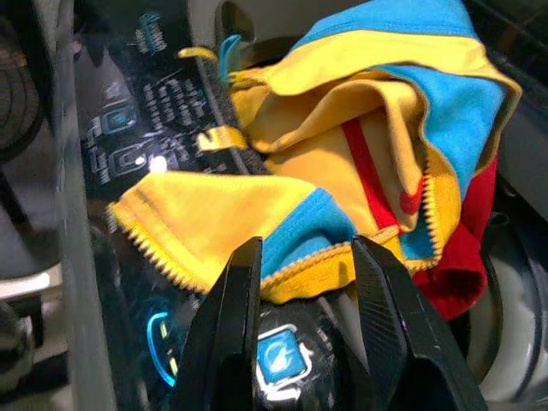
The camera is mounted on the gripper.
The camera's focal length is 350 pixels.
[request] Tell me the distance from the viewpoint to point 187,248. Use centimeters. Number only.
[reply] 14.2
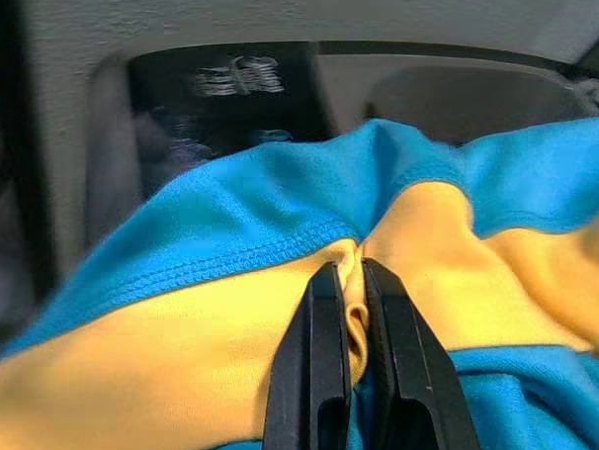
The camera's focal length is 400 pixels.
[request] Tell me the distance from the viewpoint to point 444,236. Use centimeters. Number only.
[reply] 11.0
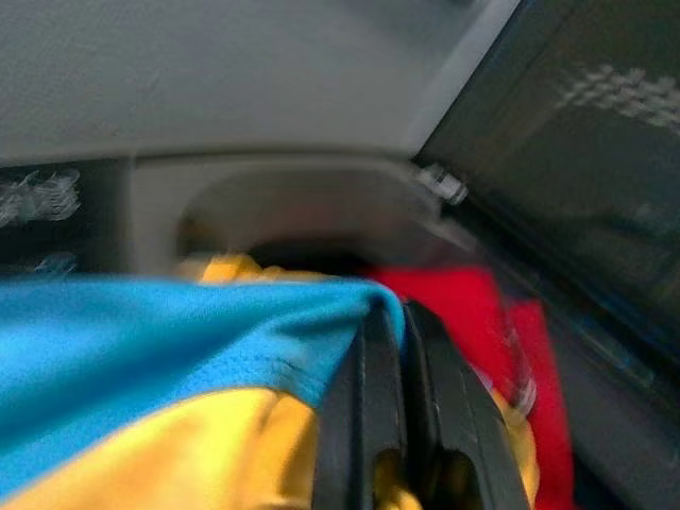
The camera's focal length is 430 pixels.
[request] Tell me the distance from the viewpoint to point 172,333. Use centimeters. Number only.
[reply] 10.1
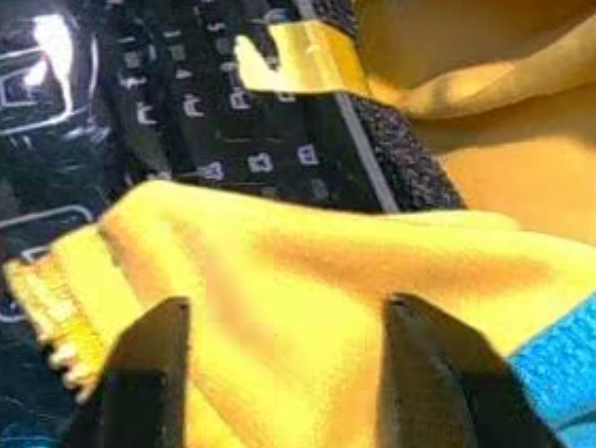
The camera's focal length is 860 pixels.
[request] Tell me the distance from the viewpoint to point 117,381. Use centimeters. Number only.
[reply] 8.8
